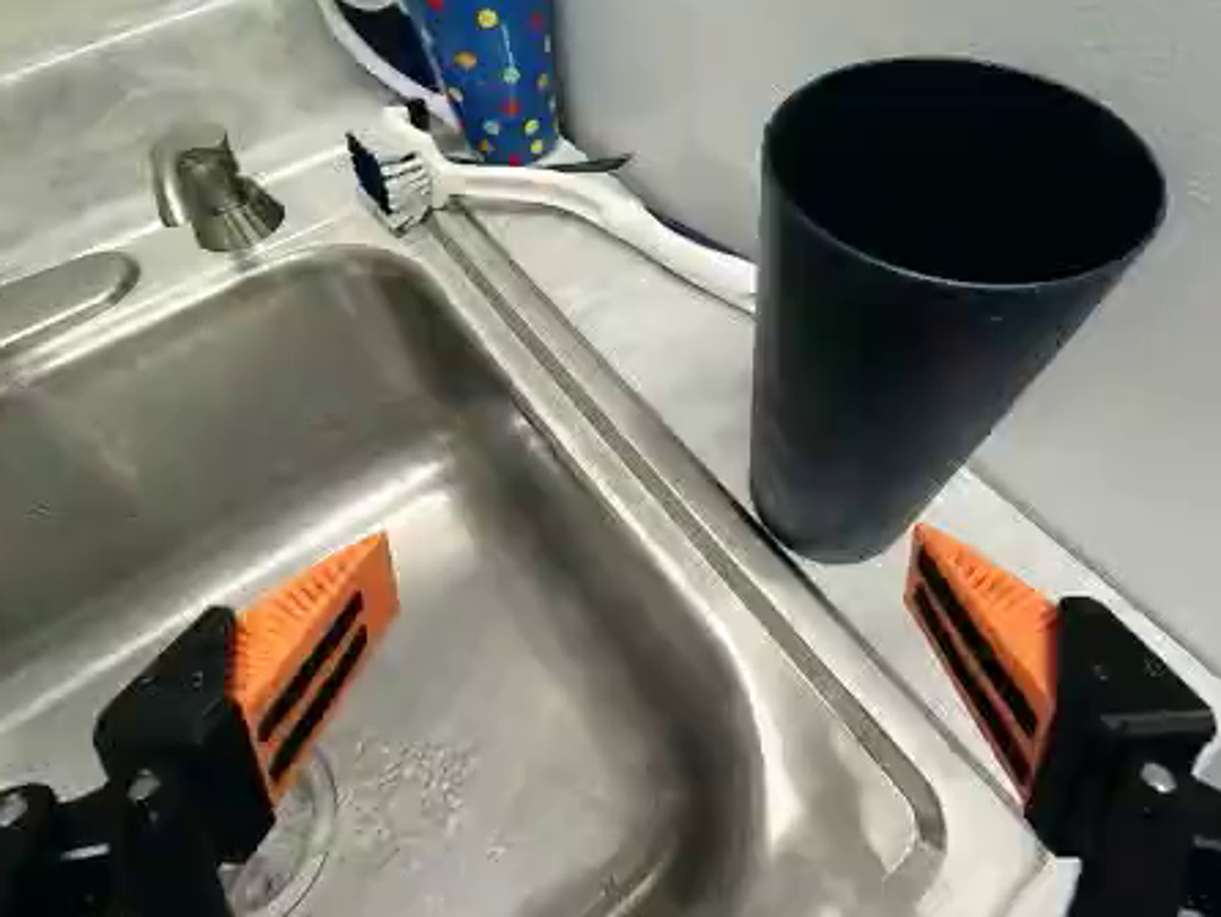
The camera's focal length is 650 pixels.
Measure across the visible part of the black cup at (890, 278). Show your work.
Real size ≈ 8.1 cm
Endpoints: (764, 173), (1020, 388)
Size in pixels = √((1020 − 764)² + (388 − 173)²) = 334 px
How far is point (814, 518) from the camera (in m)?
0.238
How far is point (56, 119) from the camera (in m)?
0.390
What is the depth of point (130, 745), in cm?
10.2
